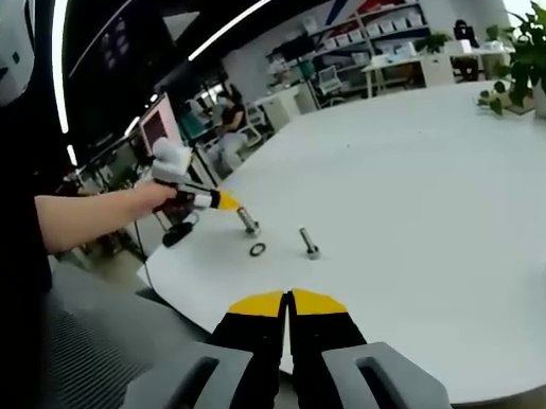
the spot at pixel (319, 191) distance from viewpoint: 506 mm.
the spot at pixel (427, 267) distance from viewpoint: 234 mm.
the spot at pixel (324, 7) distance from viewpoint: 3737 mm.
the spot at pixel (257, 77) distance from viewpoint: 5278 mm.
